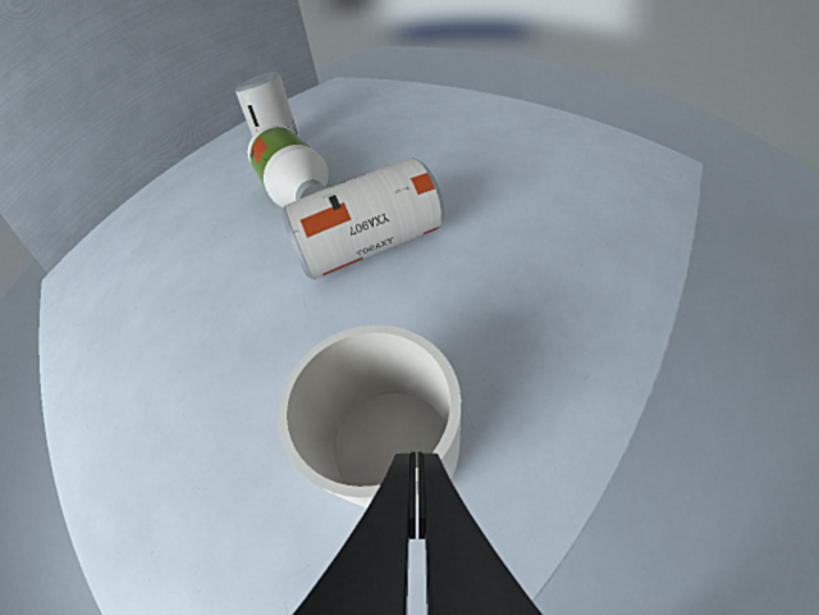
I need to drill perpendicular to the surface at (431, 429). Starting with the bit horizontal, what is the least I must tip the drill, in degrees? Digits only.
90
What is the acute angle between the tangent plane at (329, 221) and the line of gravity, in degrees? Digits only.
47
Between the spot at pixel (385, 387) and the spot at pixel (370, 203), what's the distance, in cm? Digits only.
13
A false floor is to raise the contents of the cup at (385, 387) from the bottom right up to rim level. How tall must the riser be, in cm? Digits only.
7
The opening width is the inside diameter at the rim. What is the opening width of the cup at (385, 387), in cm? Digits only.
7
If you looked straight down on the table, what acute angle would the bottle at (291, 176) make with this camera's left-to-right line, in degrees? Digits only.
58
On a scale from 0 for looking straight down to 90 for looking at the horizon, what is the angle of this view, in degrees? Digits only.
39
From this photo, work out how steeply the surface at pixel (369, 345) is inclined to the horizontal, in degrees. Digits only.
90
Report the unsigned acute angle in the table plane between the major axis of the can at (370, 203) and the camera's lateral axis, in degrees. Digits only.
25
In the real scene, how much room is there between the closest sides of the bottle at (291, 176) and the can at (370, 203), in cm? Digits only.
2
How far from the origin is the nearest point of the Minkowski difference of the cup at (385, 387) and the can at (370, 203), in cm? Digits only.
10
